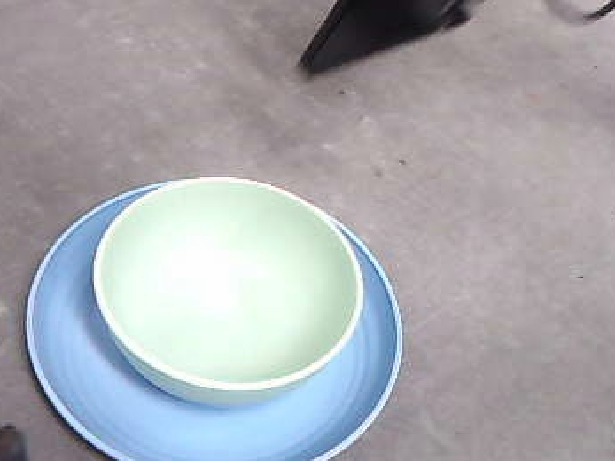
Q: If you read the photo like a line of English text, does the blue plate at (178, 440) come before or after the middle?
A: before
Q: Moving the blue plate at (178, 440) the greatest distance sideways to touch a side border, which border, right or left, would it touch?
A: right
